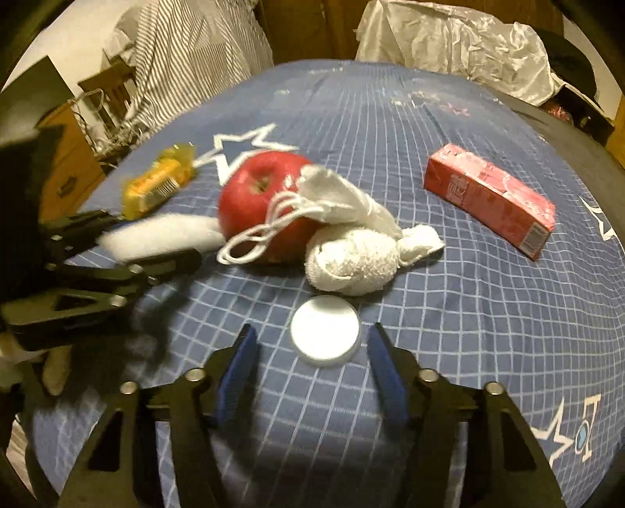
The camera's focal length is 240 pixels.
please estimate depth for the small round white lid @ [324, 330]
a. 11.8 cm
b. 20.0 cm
a. 11.8 cm

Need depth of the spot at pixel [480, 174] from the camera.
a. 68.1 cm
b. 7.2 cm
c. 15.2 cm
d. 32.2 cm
c. 15.2 cm

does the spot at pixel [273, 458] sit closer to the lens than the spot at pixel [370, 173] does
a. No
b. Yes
b. Yes

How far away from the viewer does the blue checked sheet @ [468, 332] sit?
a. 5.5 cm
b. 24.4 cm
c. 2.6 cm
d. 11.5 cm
d. 11.5 cm

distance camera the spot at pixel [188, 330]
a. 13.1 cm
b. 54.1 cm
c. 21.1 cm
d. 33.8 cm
a. 13.1 cm

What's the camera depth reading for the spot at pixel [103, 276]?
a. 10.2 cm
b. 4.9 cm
a. 10.2 cm

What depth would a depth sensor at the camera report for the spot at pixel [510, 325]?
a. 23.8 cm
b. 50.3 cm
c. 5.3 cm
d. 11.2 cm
d. 11.2 cm

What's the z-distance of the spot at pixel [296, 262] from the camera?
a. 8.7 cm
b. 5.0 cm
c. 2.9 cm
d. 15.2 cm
d. 15.2 cm

